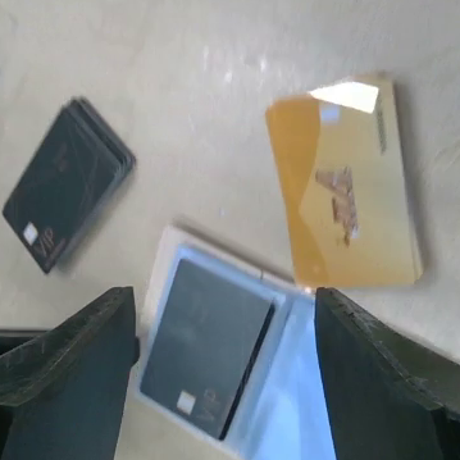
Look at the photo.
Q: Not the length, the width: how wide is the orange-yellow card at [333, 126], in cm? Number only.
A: 5.3
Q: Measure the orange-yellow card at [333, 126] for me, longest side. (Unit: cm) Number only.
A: 8.6
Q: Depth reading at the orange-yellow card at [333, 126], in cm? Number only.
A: 23.8
